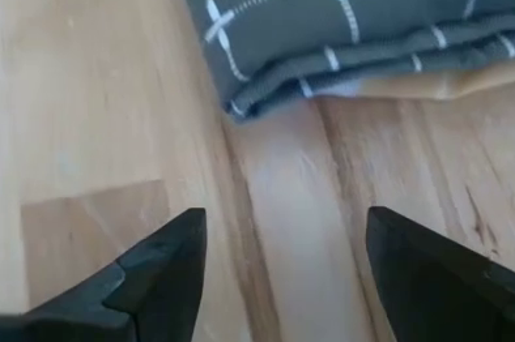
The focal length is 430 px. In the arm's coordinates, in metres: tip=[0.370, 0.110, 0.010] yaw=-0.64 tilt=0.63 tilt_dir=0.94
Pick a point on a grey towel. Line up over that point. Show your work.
Grey towel: pixel (331, 4)
Going straight down, the gripper lands at: (284, 241)
Error right in the picture ≈ 0.010 m
Error up in the picture ≈ 0.055 m
Picture right, in the arm's axes = (cos(yaw), sin(yaw)) = (cos(-0.64), sin(-0.64)) = (0.802, -0.597)
Picture up, in the arm's axes = (-sin(yaw), cos(yaw)) = (0.597, 0.802)
Move = error right × picture right + error up × picture up = 0.010 × (0.802, -0.597) + 0.055 × (0.597, 0.802) = (0.041, 0.038) m
New position = tip + move = (0.370, 0.110) + (0.041, 0.038) = (0.411, 0.148) m
Length of the move = √(0.041² + 0.038²) = 0.056 m
Lined up before moving (within 0.02 m)? 0.056 ≥ 0.02, so no
